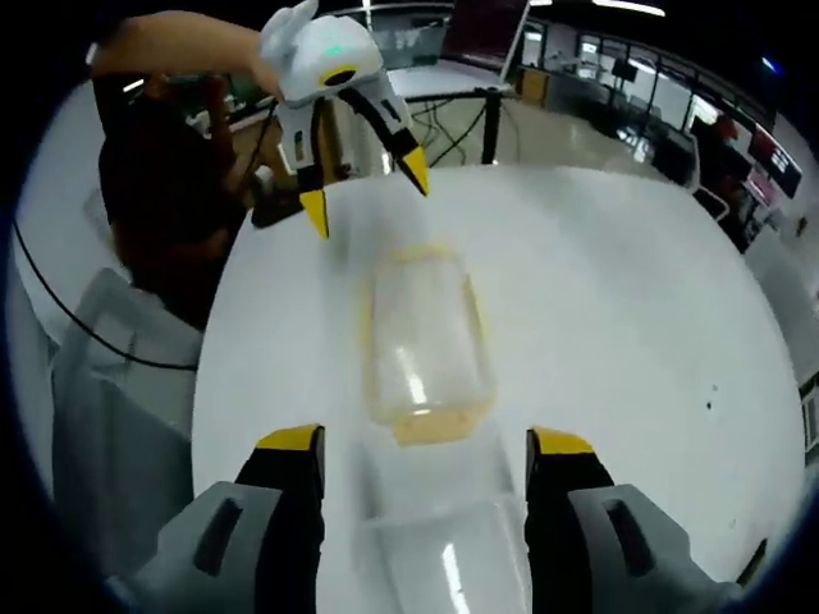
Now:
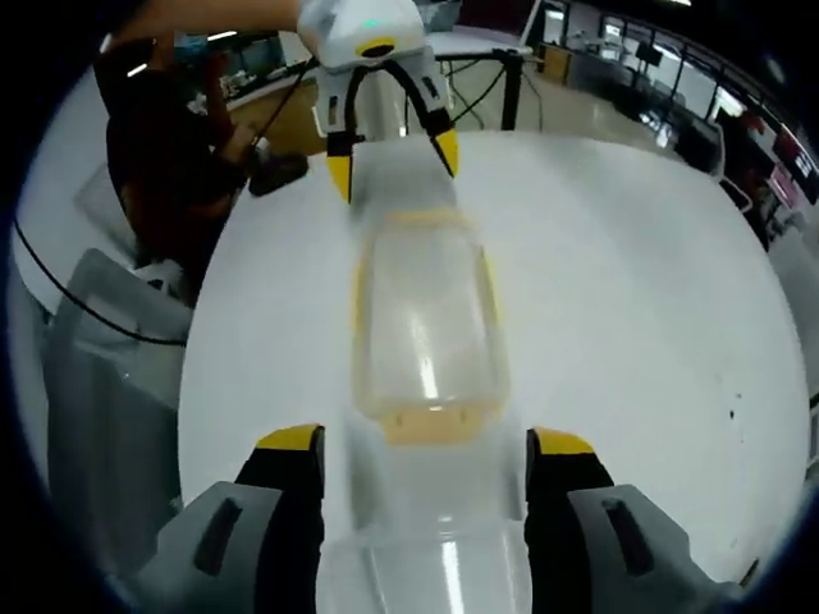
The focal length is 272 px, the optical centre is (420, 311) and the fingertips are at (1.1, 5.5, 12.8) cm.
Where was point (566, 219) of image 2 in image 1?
[542, 245]
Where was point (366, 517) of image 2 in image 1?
[378, 514]
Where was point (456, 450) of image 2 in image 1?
[456, 448]
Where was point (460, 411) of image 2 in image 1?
[458, 413]
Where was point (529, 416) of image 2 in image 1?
[520, 417]
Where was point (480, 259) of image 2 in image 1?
[467, 285]
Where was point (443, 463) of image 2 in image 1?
[445, 460]
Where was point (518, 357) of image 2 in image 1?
[504, 366]
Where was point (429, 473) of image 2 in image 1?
[434, 470]
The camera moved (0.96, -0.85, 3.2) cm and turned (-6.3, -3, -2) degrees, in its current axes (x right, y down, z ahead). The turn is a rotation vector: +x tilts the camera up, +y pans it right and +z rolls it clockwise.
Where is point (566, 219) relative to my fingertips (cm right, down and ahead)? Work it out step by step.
Match in image 1: (542, 245)
Lens distortion: too large to triangulate
Estimated depth ≈ 25.3 cm
Right of the camera ≈ 15.8 cm
Down from the camera ≈ -10.0 cm
From the fingertips = (right, down, depth) - fingertips = (15.8, -10.0, 25.3) - (1.1, 5.5, 12.8) = (14.7, -15.5, 12.5) cm
Is that point where the fingertips would close? no
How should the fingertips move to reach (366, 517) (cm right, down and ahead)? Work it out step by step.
Match in image 1: (378, 514)
Lens distortion: too large to triangulate
Estimated depth ≈ 14.2 cm
Right of the camera ≈ -3.7 cm
Down from the camera ≈ 13.9 cm
From the fingertips = (right, down, depth) - fingertips = (-3.7, 13.9, 14.2) - (1.1, 5.5, 12.8) = (-4.8, 8.4, 1.4) cm
Is that point where the fingertips would close? no
